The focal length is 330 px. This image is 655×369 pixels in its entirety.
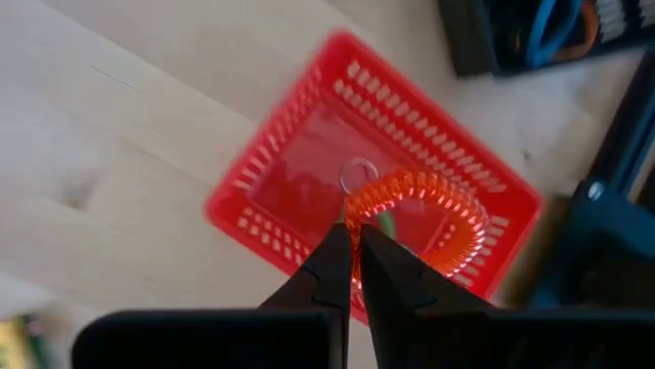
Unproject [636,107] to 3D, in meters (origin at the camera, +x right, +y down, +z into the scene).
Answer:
(0.245, -0.059, 0.260)

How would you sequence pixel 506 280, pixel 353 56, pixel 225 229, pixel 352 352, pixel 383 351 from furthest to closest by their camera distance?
1. pixel 506 280
2. pixel 352 352
3. pixel 353 56
4. pixel 225 229
5. pixel 383 351

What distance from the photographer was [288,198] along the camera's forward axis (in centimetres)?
21.2

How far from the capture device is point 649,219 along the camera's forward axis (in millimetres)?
242

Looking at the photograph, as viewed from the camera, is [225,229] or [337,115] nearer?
[225,229]

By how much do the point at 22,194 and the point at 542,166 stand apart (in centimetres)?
34.5

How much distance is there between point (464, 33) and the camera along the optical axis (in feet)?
0.724

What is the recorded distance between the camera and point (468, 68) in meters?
0.226

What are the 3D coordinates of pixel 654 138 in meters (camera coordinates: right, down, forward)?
(0.255, -0.034, 0.256)

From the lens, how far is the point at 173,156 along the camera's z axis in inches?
7.85

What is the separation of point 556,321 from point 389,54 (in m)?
0.218

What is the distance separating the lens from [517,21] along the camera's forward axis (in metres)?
0.216

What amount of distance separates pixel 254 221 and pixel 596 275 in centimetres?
22.1

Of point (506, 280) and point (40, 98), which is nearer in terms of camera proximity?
point (40, 98)

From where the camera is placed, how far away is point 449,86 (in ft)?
0.774

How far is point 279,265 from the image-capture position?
161 mm

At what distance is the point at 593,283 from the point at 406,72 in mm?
185

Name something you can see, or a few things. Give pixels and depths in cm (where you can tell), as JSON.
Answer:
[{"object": "red basket", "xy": [268, 205], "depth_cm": 21.0}, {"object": "orange coil band", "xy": [419, 209]}]
